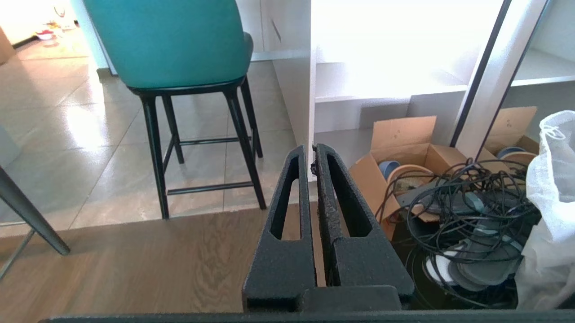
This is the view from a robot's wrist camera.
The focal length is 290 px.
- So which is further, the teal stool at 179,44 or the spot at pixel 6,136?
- the spot at pixel 6,136
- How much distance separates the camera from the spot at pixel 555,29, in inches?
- Depth: 45.5 in.
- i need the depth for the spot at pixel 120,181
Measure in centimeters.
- It's roughly 133.5 cm from the lens.
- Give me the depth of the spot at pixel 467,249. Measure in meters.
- Close to 0.648 m.
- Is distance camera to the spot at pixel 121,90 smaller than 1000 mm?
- No.
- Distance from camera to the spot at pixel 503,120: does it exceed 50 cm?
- Yes.
